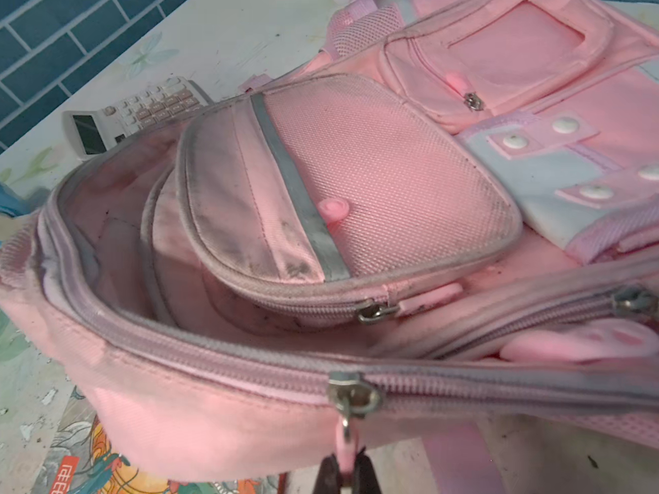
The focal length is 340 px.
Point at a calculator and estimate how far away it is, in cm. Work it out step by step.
Position in the image: (95, 130)
Edges: (66, 139), (196, 87)
Span in the image = √((196 − 66)² + (139 − 87)²) = 140 px
True span ≈ 15.1 cm
Distance = focal length × true span / span in the image = 340 × 15.1 / 140 = 36.7 cm
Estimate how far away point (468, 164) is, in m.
0.186
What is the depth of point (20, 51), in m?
0.510
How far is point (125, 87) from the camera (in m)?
0.494
